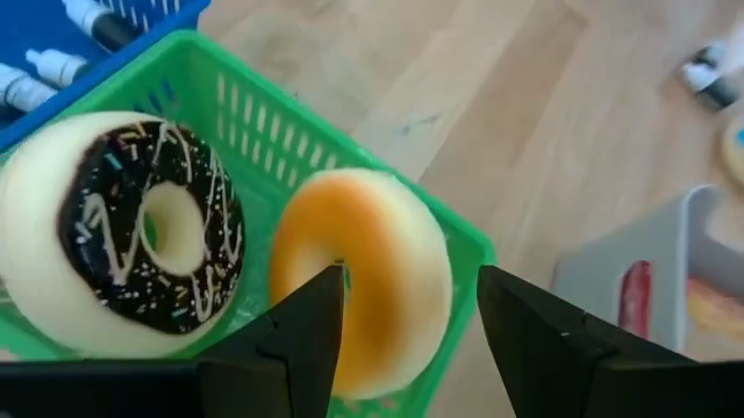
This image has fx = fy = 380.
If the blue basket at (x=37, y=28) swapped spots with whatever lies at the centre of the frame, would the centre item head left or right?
left
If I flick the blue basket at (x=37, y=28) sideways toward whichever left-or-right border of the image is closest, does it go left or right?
left
